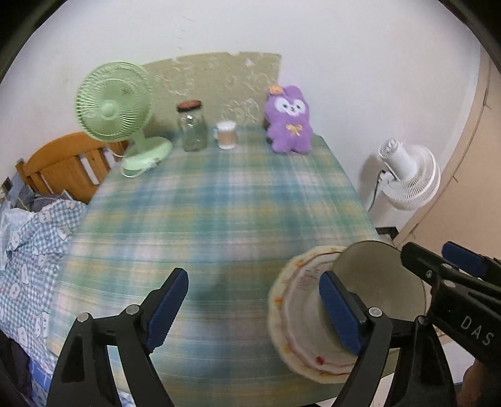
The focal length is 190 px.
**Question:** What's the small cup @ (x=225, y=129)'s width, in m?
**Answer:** 0.055 m.

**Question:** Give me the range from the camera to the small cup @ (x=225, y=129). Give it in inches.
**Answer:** 19.0 in.

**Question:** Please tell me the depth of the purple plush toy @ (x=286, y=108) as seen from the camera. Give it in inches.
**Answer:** 18.7 in.

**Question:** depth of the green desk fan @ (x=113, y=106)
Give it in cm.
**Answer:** 28.5 cm.

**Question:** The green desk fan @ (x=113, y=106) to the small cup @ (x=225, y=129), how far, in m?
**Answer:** 0.302 m.

